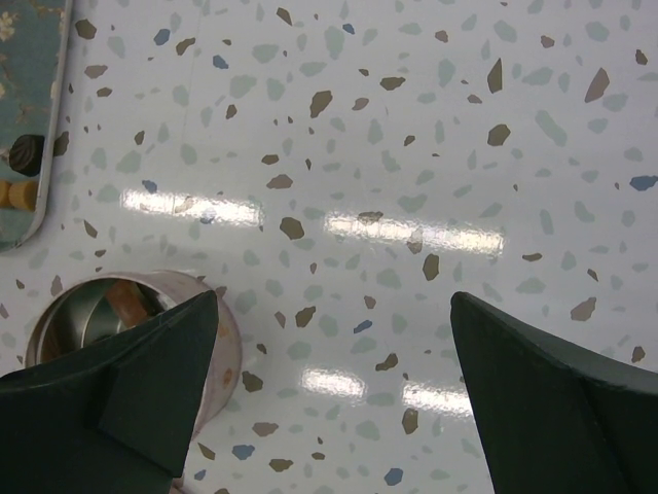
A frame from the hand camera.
depth of pixel (547,180):
30.1 cm
direct distance the tin seen at (62,320)–pixel (547,180):
37.4 cm
the tin seen at (62,320) observed depth:
29.2 cm
lens-to-pixel (550,349) distance:
9.0 cm
which nearer pixel (425,111) or pixel (631,418):
pixel (631,418)
